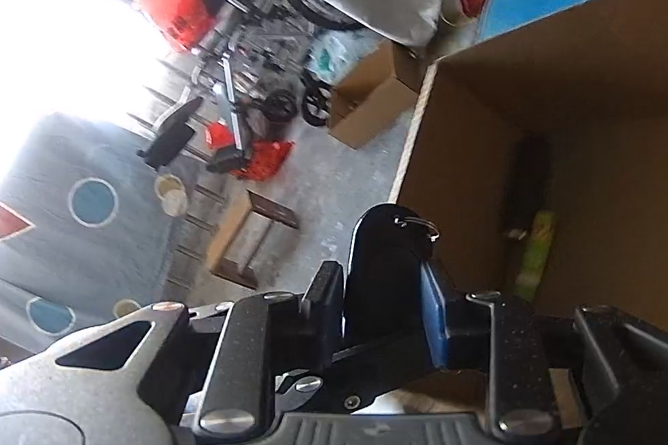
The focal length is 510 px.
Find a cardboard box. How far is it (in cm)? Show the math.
Location: (379, 87)
Opposite edges: (329, 129), (416, 59)
Apparent span = √((416 - 329)² + (129 - 59)²) = 112 px
True span ≈ 35.7 cm
Depth = focal length · true span / apparent span = 510 · 35.7 / 112 = 162.6 cm
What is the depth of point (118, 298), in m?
2.03
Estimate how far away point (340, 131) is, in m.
1.60
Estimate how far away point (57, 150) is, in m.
1.95
